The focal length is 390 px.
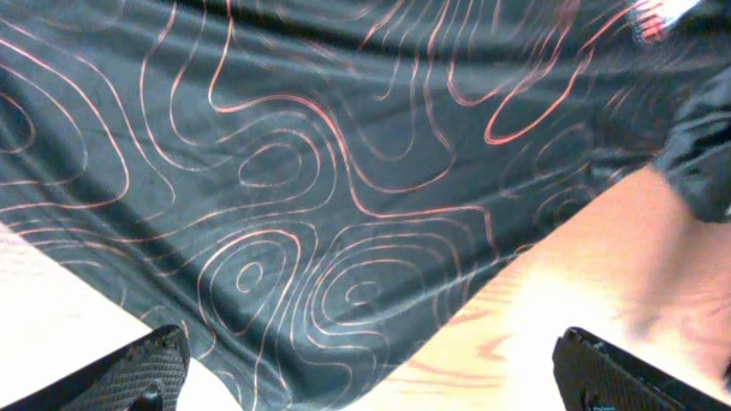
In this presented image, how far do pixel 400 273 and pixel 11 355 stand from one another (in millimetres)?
281

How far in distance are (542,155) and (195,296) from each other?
1.021 ft

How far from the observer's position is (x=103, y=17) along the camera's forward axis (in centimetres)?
22.4

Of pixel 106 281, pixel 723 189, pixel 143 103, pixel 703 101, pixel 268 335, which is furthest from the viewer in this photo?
pixel 723 189

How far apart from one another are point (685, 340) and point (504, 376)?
29.8cm

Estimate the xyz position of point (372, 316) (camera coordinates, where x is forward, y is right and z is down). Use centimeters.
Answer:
(34.3, 0.6, 9.8)

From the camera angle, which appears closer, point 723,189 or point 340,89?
point 340,89

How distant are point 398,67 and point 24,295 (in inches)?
11.52

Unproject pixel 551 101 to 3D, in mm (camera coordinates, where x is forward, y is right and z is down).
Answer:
(332, 160, -89)

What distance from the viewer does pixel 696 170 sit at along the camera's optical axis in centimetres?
41.6

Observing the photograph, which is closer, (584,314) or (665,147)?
(665,147)

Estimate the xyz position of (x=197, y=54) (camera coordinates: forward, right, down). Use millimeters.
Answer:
(243, -104, -93)

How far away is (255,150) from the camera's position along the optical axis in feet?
0.889

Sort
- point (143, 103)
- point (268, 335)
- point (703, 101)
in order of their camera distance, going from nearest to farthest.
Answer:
point (143, 103), point (268, 335), point (703, 101)

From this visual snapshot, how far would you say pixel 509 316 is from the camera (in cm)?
39.5

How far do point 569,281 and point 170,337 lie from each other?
1.359ft

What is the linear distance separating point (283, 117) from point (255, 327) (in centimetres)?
16.7

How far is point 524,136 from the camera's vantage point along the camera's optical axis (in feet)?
1.097

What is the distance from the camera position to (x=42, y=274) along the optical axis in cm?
25.4

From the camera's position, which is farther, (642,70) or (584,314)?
(584,314)

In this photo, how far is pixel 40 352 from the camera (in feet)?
0.879

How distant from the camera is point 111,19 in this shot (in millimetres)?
225

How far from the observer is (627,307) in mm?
450
